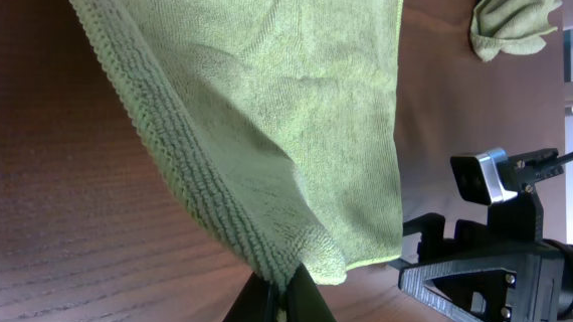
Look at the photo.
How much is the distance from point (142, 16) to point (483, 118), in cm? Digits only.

47.6

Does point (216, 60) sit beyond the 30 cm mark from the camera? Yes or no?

No

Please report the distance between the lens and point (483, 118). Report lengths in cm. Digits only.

47.9

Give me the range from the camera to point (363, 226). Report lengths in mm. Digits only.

283

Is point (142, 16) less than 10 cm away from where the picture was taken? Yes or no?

No

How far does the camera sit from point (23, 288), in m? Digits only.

0.145

